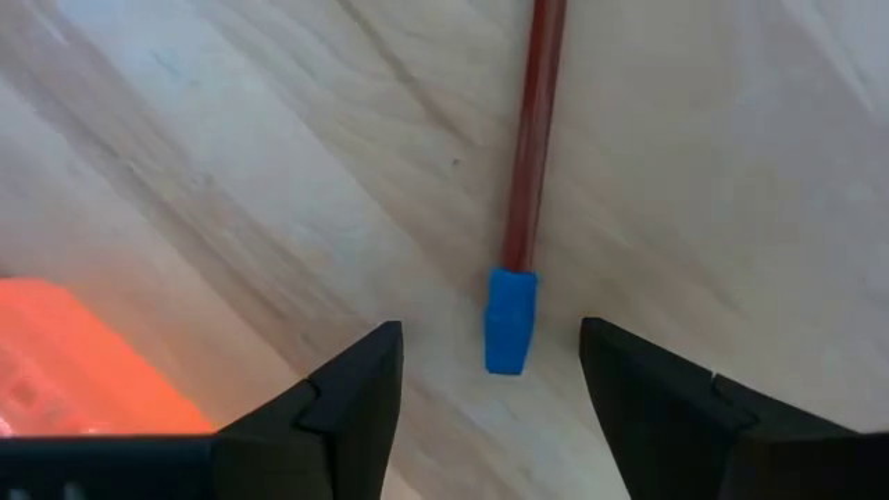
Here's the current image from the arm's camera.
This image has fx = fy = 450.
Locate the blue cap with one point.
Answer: column 507, row 322
